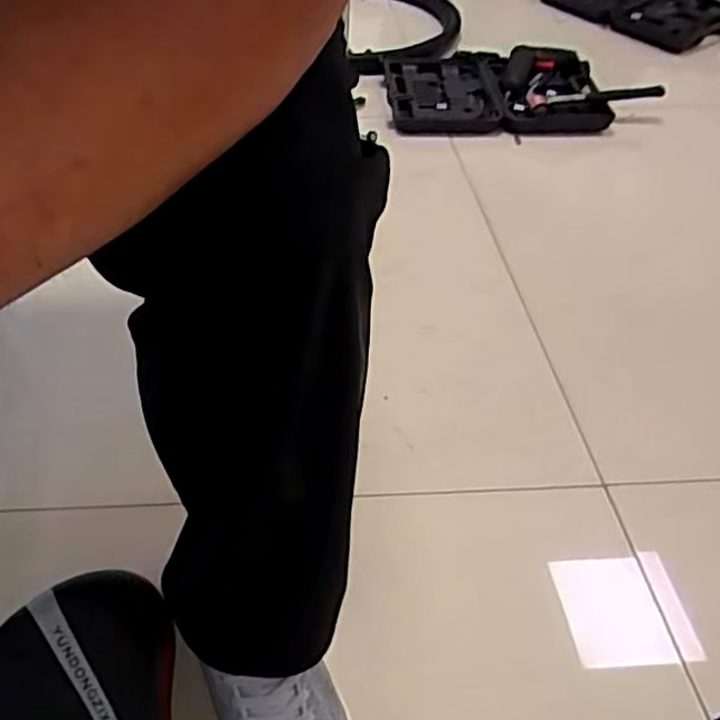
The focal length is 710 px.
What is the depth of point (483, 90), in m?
1.32
